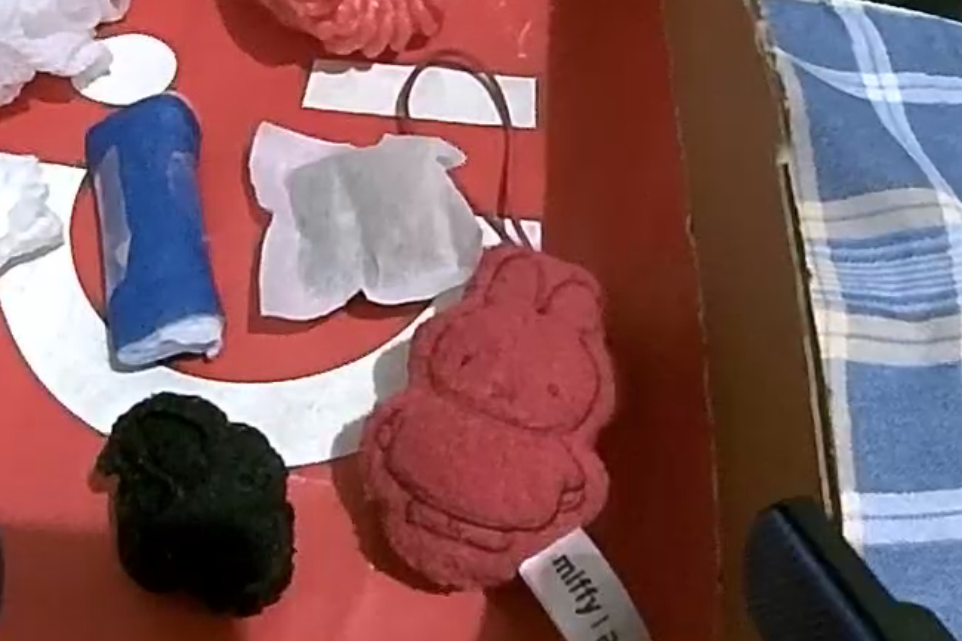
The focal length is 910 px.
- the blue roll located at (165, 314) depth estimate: 7.4 inches
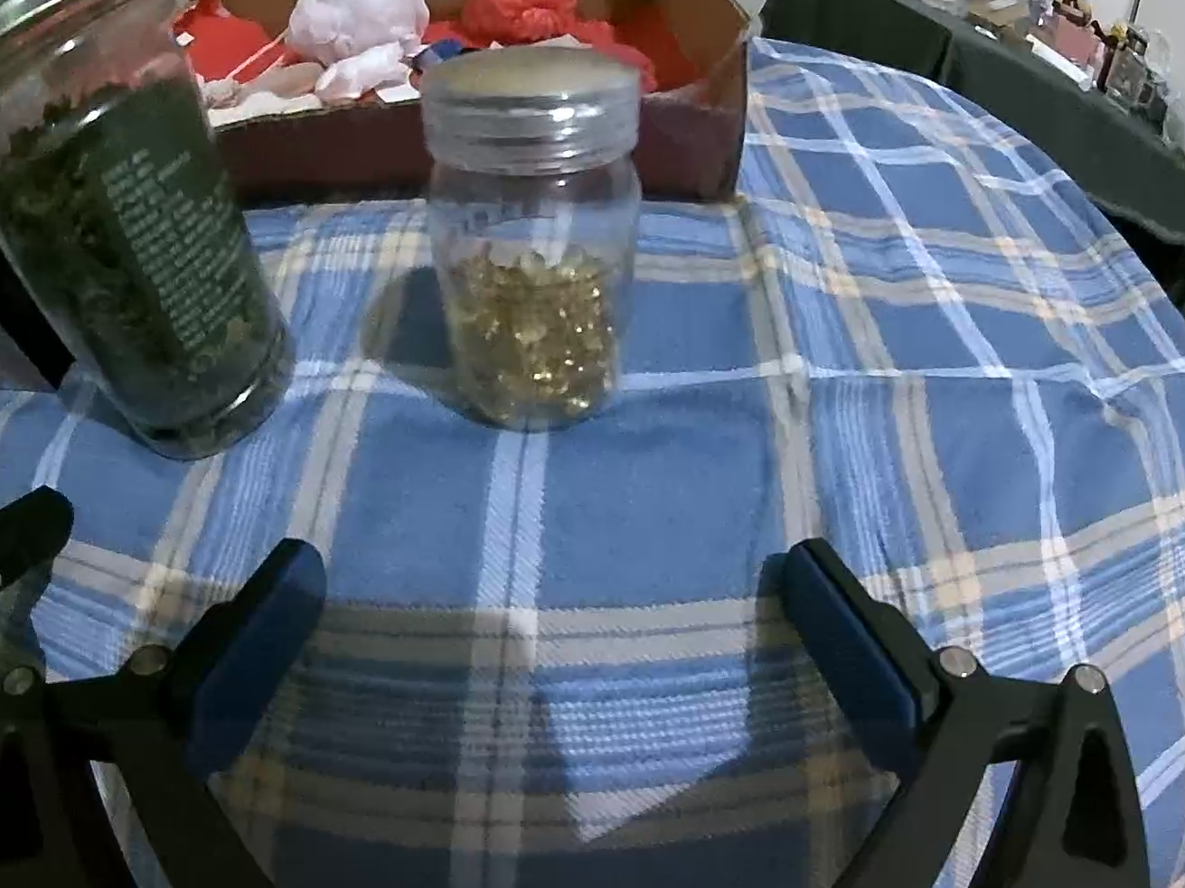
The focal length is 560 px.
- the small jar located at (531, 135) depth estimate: 3.3 inches
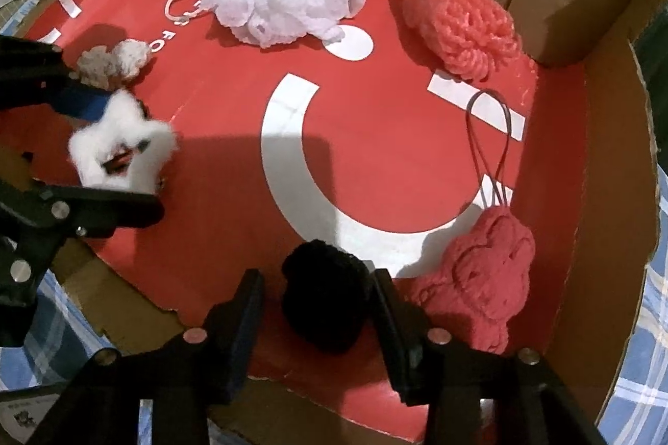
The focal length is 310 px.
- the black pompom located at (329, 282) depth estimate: 4.2 inches
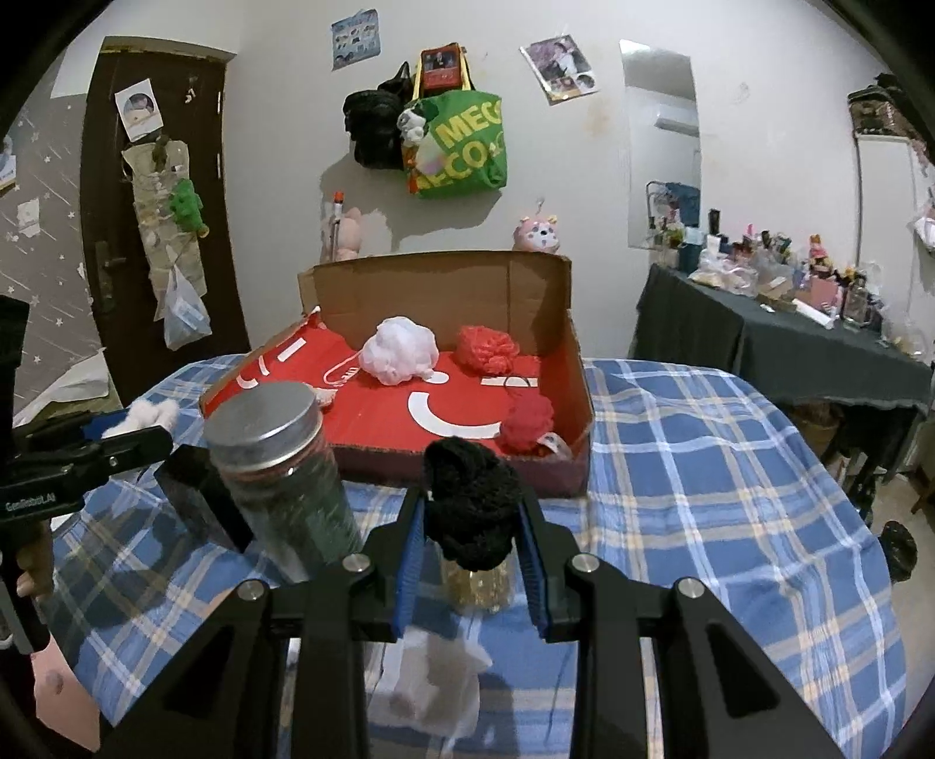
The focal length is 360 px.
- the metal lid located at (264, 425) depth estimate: 5.0 inches
